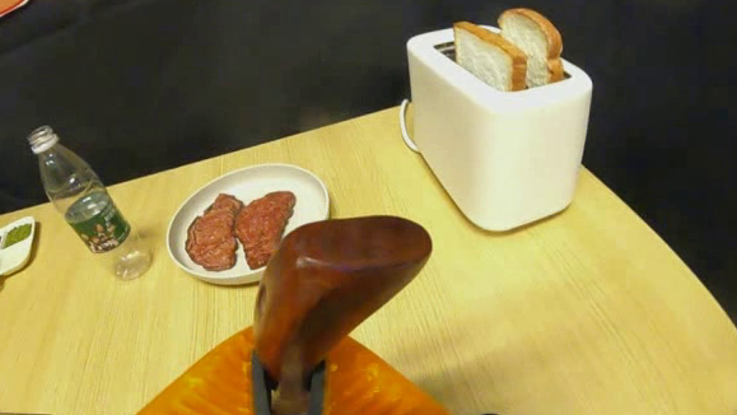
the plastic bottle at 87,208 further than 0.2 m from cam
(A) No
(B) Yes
B
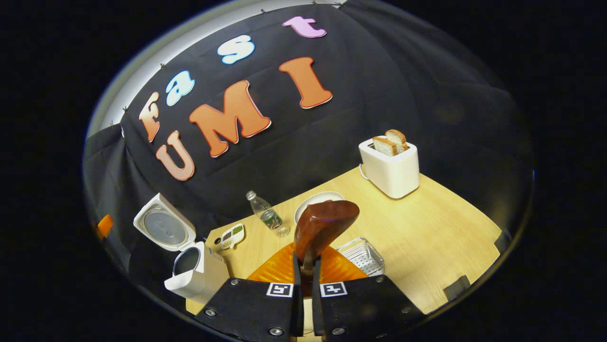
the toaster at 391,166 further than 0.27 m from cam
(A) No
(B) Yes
B
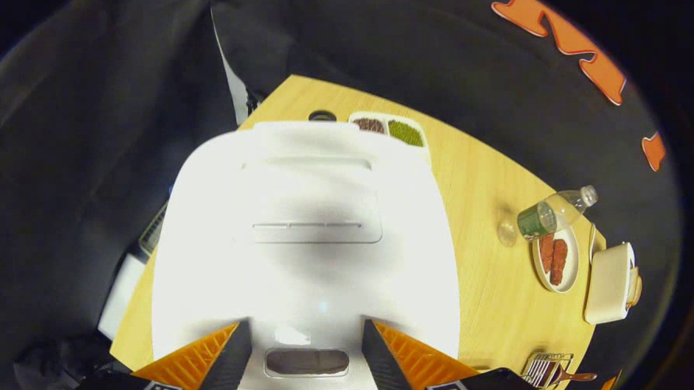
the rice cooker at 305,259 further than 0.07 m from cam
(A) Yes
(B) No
A
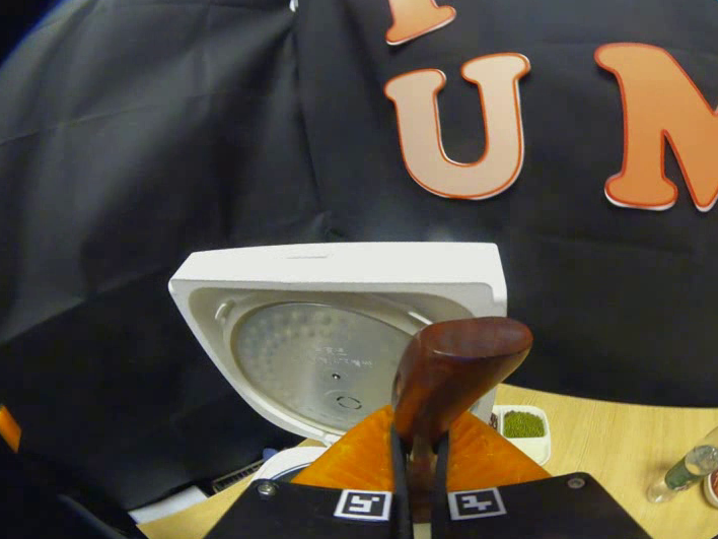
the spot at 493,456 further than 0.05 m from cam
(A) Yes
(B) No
A
